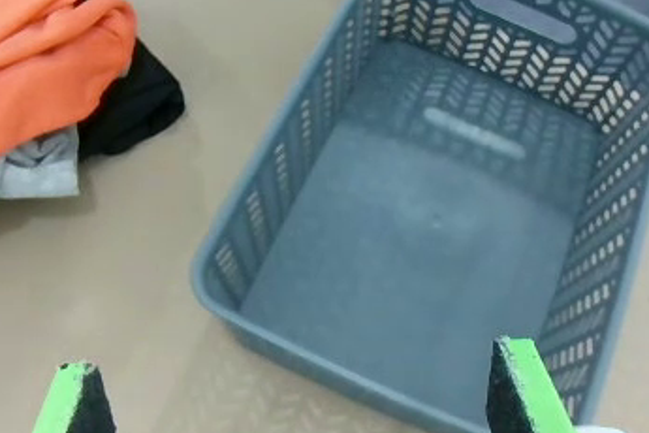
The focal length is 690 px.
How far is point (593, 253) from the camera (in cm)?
42.8
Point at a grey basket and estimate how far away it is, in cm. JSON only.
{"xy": [444, 194], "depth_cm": 50.5}
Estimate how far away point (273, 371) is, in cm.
45.1
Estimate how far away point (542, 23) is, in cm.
50.0
